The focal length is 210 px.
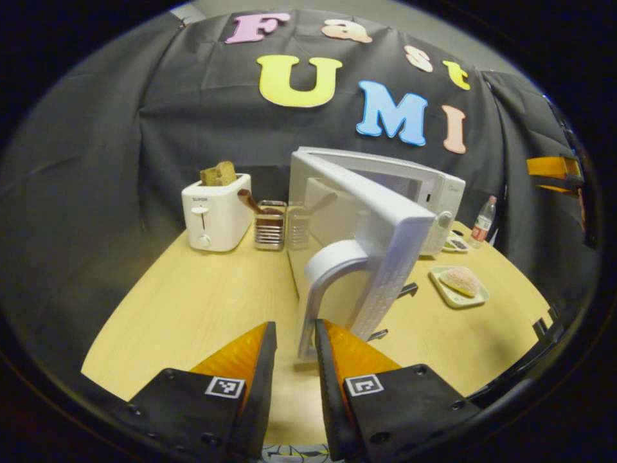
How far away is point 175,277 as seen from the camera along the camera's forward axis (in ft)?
1.183

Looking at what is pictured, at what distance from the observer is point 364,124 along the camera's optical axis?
74.1 cm

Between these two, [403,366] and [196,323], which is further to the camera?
[196,323]

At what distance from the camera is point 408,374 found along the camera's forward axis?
6.2 centimetres

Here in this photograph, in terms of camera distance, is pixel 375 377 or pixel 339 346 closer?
pixel 375 377

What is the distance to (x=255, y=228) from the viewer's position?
1.595 feet

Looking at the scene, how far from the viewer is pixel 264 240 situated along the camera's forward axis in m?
0.500

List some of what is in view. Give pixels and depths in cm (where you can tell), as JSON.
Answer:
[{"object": "wire rack", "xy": [270, 224]}, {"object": "toaster", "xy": [216, 211], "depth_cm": 41.2}, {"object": "door handle", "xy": [326, 283], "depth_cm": 12.2}]

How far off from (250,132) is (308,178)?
1.890 ft

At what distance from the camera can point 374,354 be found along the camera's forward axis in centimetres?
9.3

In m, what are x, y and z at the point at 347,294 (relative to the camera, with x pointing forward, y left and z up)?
(0.148, -0.030, -0.055)

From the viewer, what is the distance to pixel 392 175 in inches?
16.92

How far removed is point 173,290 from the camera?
1.061ft

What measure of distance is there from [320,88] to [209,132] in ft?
1.568

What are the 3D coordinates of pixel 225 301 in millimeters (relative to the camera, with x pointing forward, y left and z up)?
(330, 148, -143)

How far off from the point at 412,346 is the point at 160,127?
42.22 inches

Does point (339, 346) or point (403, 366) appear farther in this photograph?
point (403, 366)

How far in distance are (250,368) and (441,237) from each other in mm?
582
